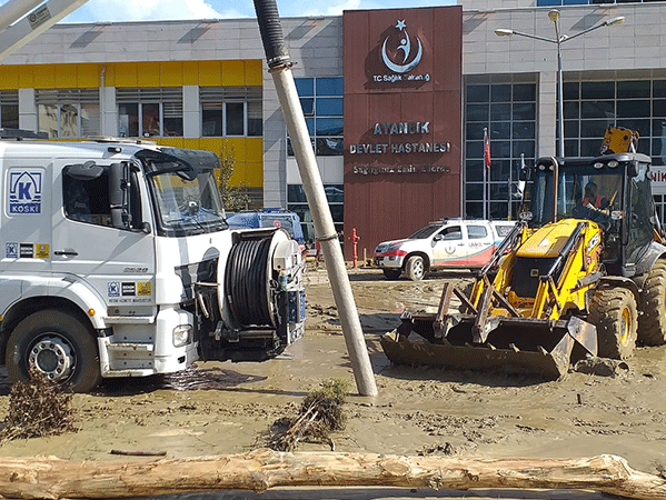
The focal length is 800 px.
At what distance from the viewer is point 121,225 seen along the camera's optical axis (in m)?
8.36

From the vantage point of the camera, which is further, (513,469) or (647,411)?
(647,411)

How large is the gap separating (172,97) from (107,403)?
92.6ft

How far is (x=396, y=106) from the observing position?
3254 centimetres

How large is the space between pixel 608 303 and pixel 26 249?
7.11 meters

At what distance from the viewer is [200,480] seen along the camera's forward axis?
5660 mm

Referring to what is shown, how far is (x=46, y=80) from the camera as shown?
35333 millimetres

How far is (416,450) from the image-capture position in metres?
6.84

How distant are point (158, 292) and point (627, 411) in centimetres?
504

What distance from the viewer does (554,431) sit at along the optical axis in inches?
294

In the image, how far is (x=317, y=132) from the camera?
3370cm

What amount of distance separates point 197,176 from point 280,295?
173 cm

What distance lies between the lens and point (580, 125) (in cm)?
3446

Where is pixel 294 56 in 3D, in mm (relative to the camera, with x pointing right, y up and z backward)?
(-1636, 8158, -33495)

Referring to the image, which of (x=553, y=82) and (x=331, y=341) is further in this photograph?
(x=553, y=82)

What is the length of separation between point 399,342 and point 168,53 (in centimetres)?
2687

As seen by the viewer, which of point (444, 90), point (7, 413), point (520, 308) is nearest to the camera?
point (7, 413)

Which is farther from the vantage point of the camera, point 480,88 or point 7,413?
point 480,88

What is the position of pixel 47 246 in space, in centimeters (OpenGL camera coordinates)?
(-308, 4, -869)

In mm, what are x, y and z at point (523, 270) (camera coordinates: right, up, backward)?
(2466, -266, -10374)

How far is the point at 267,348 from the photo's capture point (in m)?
9.26

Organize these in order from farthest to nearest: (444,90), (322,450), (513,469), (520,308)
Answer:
(444,90) → (520,308) → (322,450) → (513,469)

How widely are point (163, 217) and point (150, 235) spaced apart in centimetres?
27
